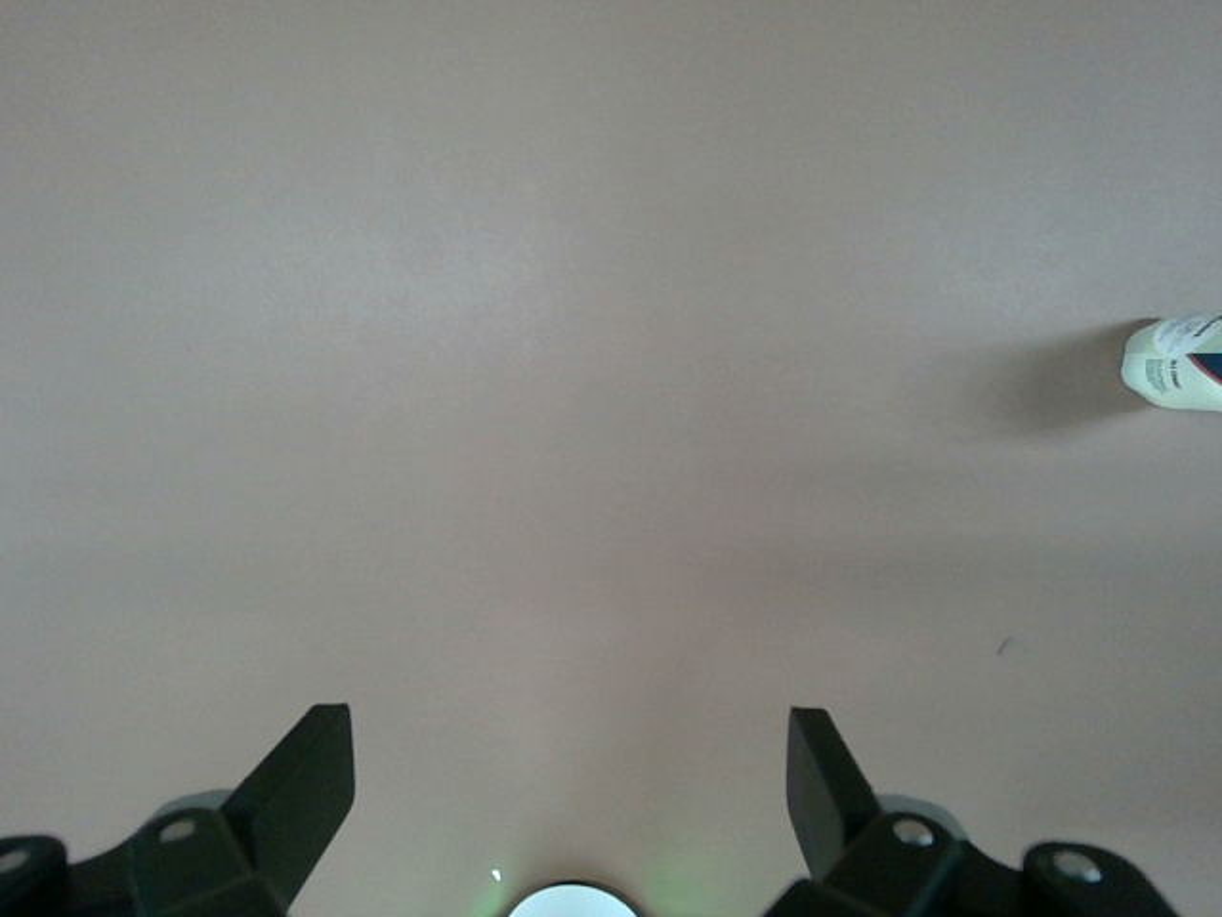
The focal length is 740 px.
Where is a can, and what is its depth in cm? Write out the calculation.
Position in the image: (1175, 363)
Edge pixels: (1170, 319), (1170, 407)
Size in the image = 407 − 319 = 88 px
True size ≈ 6.7 cm
Distance from the camera = focal length × true size / size in the image = 740 × 6.7 / 88 = 56.3 cm
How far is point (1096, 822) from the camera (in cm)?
67.4
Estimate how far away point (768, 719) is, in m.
0.674
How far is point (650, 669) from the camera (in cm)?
67.2
